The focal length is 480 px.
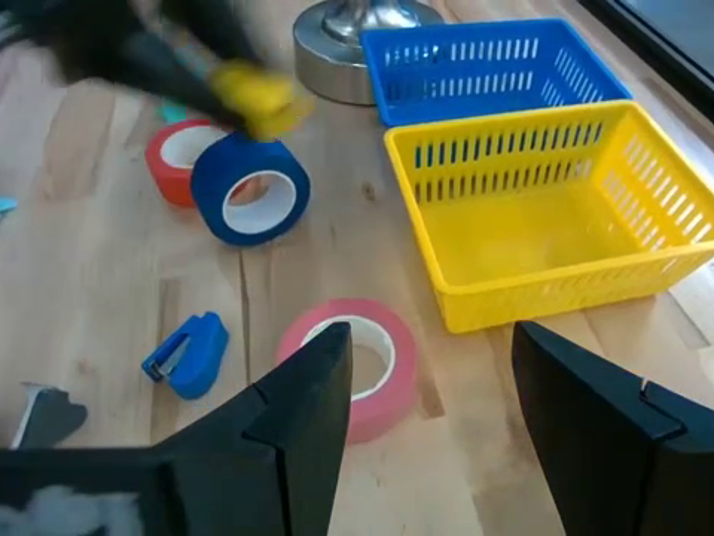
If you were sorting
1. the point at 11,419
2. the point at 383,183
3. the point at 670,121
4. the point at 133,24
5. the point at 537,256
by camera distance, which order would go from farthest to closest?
the point at 670,121
the point at 383,183
the point at 537,256
the point at 11,419
the point at 133,24

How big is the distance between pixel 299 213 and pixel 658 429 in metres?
0.25

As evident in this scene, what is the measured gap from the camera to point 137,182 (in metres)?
0.33

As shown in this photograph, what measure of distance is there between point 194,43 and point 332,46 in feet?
0.61

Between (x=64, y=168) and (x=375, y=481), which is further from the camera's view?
(x=64, y=168)

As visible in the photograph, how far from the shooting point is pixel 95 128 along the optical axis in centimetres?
37.3

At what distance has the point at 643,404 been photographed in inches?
2.64

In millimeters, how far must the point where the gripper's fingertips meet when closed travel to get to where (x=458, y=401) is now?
128

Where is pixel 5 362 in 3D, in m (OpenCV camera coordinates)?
(-0.171, 0.046, 0.251)

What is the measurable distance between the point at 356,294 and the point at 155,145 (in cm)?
16.5

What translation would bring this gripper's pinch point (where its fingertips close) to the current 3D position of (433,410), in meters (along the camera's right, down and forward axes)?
(0.016, 0.047, 0.115)

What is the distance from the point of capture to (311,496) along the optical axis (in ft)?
0.24

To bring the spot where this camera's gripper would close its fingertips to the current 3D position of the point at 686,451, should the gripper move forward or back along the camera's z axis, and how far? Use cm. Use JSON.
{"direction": "back", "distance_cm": 5.4}

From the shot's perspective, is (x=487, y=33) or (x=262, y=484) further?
(x=487, y=33)

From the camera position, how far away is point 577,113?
0.27 metres

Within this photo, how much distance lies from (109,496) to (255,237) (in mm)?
253

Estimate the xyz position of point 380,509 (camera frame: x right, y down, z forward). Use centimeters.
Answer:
(1.0, 9.9, 19.7)

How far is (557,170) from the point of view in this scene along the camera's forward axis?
0.975 ft

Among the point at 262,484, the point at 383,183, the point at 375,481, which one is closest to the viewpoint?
the point at 262,484

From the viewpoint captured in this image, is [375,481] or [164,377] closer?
[375,481]

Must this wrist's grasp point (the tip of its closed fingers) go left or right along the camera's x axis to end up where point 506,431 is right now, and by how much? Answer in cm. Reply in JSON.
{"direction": "right", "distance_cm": 4.8}

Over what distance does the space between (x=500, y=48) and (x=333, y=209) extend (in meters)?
0.18

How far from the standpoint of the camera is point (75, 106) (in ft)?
1.29

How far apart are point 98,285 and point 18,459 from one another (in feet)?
0.88

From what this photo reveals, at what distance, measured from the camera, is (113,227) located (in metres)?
0.31

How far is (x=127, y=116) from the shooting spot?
0.38 metres

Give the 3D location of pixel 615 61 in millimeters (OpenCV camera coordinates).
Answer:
(232, -185, 414)
